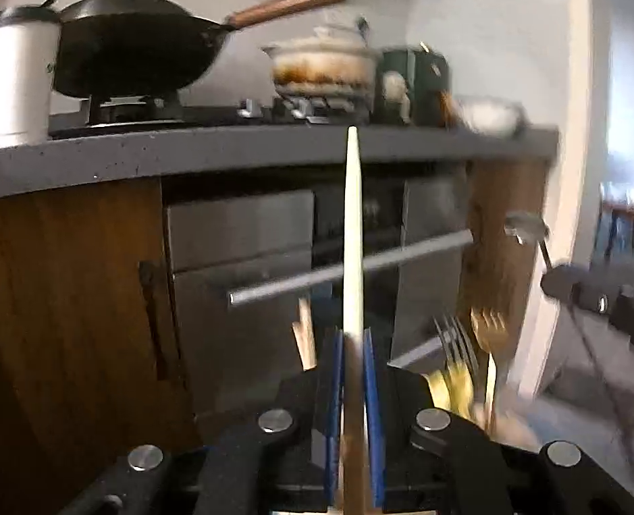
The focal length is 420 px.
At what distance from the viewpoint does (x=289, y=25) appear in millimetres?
1048

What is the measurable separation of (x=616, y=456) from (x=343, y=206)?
1.10 metres

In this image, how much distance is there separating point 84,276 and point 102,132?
6.30 inches

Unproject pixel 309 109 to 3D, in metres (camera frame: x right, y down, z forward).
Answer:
(-0.018, -0.302, 0.814)

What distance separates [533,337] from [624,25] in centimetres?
318.6

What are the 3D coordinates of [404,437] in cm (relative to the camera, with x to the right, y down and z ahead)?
(1.8, 3.9, 8.1)

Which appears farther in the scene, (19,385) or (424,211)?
(424,211)

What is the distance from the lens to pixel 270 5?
49.7 centimetres

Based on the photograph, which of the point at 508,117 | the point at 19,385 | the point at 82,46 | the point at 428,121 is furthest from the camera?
the point at 428,121

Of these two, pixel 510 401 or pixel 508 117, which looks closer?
pixel 508 117

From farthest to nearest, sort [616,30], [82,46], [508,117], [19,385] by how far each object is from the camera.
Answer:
[616,30] > [508,117] > [82,46] > [19,385]

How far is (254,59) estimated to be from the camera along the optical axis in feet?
3.37

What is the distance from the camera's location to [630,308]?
141 millimetres

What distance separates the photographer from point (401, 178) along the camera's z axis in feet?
2.21

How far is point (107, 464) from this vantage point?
45.2cm

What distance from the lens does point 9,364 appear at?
1.155ft

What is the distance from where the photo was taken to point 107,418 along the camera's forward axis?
0.44 m

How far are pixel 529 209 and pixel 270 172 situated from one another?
0.77 meters

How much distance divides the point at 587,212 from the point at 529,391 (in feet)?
2.00

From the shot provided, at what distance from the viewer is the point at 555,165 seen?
3.299ft

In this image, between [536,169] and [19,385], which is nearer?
[19,385]

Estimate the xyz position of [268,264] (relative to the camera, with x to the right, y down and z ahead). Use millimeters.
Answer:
(-64, 10, 541)

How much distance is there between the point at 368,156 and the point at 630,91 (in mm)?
3438
